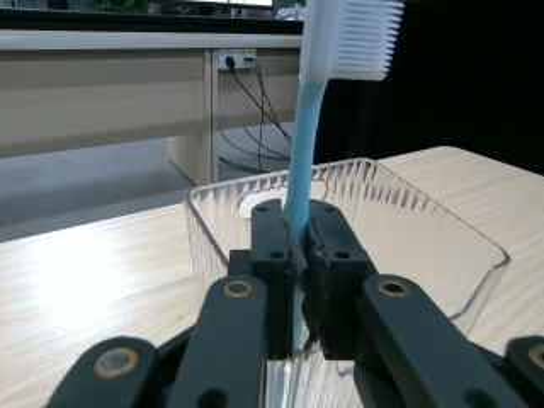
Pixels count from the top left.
How far is pixel 194,29 beyond pixel 430,167 as seen from the camera?

42.2 centimeters

What depth would a depth sensor at the camera report for pixel 131,291?

27.1 centimeters

How far does pixel 51,63 lie from the point of view of this shot?

123.6 centimeters

I'm trying to tell which is farther from the camera, pixel 410,289 or pixel 14,362.

Pixel 14,362

